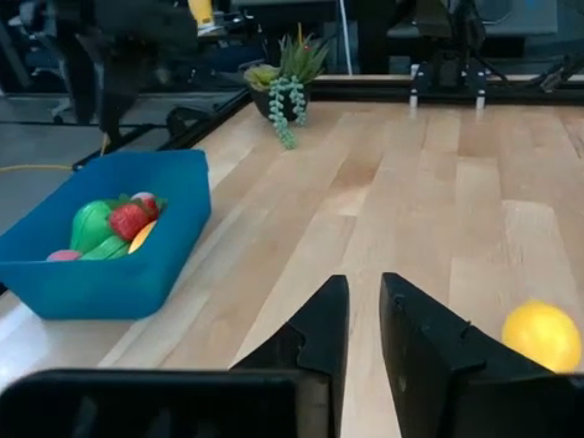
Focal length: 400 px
If the yellow lemon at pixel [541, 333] were pushed sideways until it fit snugly against the red strawberry at pixel [131, 217], which way would it travel in the photo, left or right? Format: JSON
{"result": "left"}
If the image is read out row by row starting from the top, is the yellow lemon reached after the red strawberry at pixel [131, 217]? Format: JSON
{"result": "yes"}
If you cut the picture in two and binned the half without the yellow lemon, which half, right or left, did you bin? Format: JSON
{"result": "left"}
Would a stick that only spans the distance from the camera to the red strawberry at pixel [131, 217] be long enough to touch the yellow lemon from the camera? Format: JSON
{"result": "yes"}
